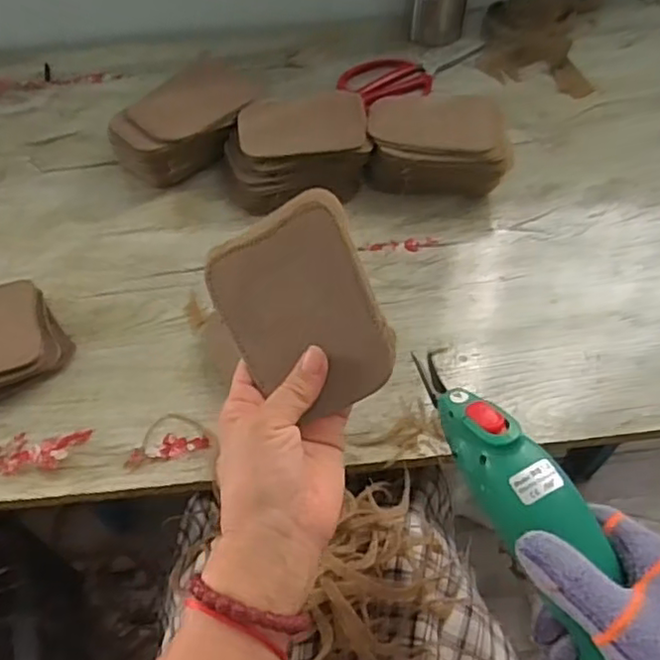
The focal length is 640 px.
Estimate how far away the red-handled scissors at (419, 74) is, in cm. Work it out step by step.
Opposite edges: (336, 86), (485, 47)
Actual size across the line of sight ≈ 18.0 cm
Size in the image = sqrt((485 - 336)^2 + (86 - 47)^2) = 154 px
Distance from the camera = focal length * actual size / size in the image = 640 * 18.0 / 154 = 74.8 cm
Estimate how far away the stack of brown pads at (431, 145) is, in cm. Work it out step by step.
Opposite edges: (372, 152), (512, 152)
Actual size across the line of sight ≈ 14.0 cm
Size in the image = 512 - 372 = 140 px
Distance from the camera = focal length * actual size / size in the image = 640 * 14.0 / 140 = 64.0 cm
